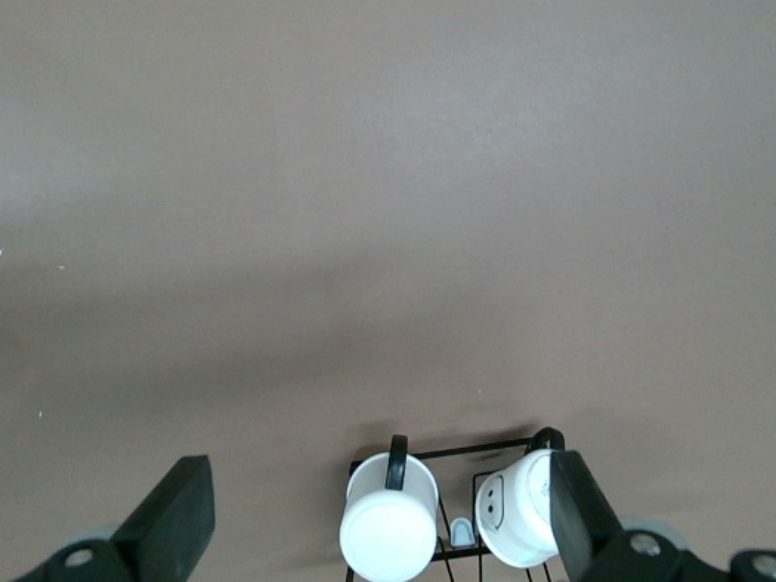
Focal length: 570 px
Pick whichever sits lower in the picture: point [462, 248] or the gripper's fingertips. The gripper's fingertips.
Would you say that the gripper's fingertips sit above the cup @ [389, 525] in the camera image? Yes.
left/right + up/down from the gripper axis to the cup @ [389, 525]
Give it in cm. 1.4 centimetres left and 21.8 centimetres down.
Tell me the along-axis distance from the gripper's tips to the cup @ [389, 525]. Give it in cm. About 31.7 centimetres.
